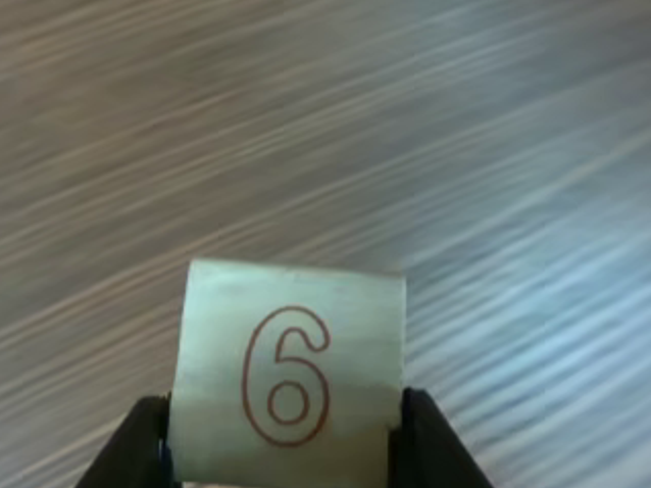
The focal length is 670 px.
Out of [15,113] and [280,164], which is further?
[280,164]

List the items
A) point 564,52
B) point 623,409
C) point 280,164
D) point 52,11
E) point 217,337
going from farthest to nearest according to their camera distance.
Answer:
point 623,409 → point 564,52 → point 280,164 → point 52,11 → point 217,337

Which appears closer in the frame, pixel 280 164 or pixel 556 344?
pixel 280 164

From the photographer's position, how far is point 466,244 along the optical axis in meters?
0.204

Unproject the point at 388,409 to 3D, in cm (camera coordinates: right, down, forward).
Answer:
(0.8, 2.3, 9.3)

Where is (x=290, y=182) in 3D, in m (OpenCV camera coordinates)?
(-0.010, -0.017, 0.179)

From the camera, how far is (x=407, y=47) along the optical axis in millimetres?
185

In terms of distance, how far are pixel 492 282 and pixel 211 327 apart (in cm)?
13.6

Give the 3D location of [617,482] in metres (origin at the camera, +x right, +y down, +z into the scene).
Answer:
(0.102, 0.084, 0.245)

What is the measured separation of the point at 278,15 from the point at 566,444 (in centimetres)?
17.0

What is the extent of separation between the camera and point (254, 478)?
0.090 metres

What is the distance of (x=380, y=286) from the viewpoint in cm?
9.5

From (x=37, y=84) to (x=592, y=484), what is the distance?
22.0cm

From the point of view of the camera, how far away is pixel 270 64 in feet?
0.562

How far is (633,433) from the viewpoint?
0.244 m

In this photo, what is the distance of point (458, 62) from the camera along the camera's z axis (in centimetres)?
19.1

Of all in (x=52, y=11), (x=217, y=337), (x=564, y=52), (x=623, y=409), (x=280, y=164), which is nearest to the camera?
(x=217, y=337)

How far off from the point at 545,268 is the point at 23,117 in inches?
6.31

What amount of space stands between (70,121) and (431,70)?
100 millimetres

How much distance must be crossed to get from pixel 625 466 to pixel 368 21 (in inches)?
7.10

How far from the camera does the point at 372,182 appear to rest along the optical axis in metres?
0.188

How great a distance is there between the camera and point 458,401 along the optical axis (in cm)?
21.3
